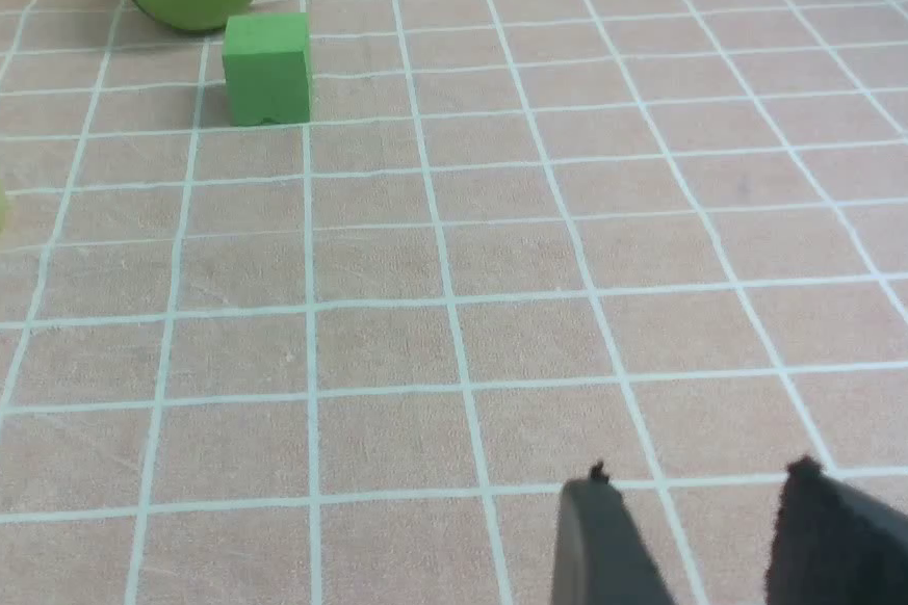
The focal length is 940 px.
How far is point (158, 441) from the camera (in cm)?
28.9
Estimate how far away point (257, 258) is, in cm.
35.0
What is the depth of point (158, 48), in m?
0.470
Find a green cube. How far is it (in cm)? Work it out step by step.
Location: (265, 47)
Edges: (263, 15), (270, 122)
Span in the image = √((270 − 263)² + (122 − 15)²) = 107 px
Real span ≈ 4.7 cm
Distance from the camera = focal length × real span ÷ span in the image = 940 × 4.7 ÷ 107 = 41.3 cm
